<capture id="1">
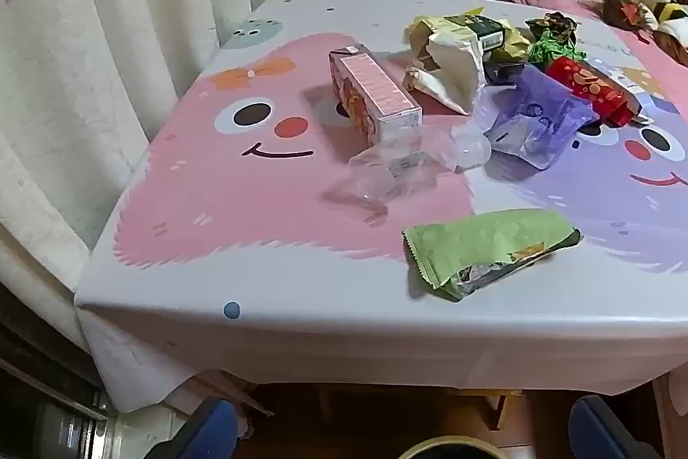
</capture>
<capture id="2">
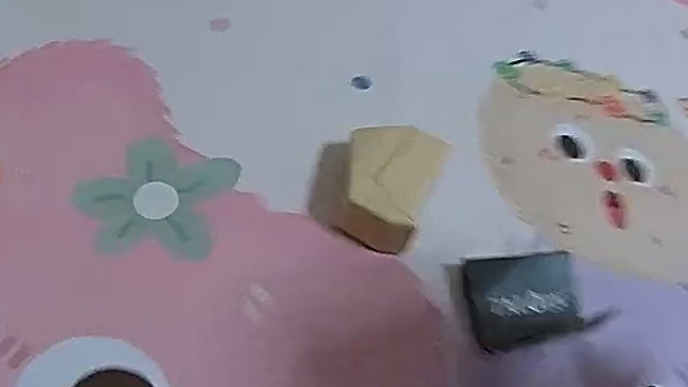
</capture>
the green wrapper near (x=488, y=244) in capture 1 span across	5 cm
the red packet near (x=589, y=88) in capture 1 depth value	36 cm
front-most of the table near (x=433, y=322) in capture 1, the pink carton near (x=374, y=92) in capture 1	the table
